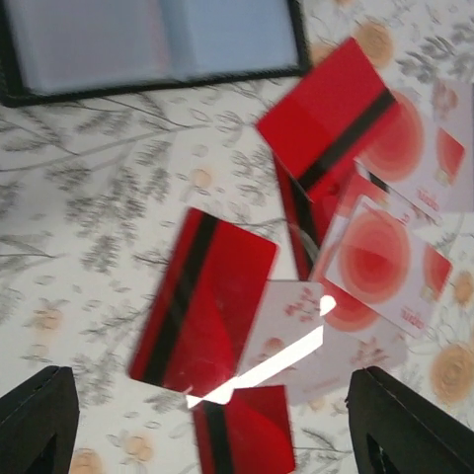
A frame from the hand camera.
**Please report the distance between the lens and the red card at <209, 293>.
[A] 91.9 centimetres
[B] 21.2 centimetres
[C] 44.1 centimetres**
B

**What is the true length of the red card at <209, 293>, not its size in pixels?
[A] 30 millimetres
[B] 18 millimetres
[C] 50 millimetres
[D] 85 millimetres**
D

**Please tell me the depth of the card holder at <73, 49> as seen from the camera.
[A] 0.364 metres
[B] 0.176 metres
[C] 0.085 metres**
B

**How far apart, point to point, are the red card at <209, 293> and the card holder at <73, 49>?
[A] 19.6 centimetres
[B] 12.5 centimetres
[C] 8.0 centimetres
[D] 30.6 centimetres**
B

